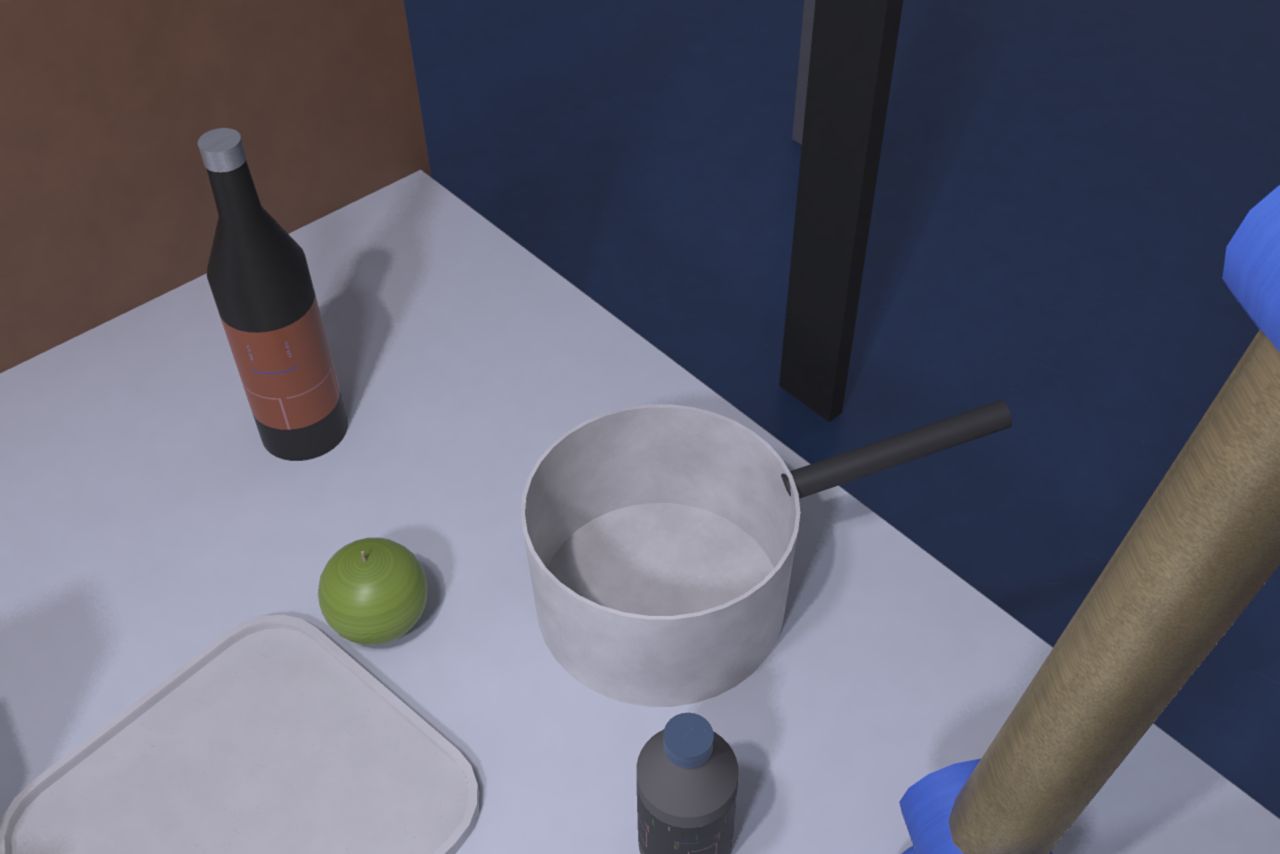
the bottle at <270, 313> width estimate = 0.073 m
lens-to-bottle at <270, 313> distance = 0.986 m
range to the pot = 1.034 m
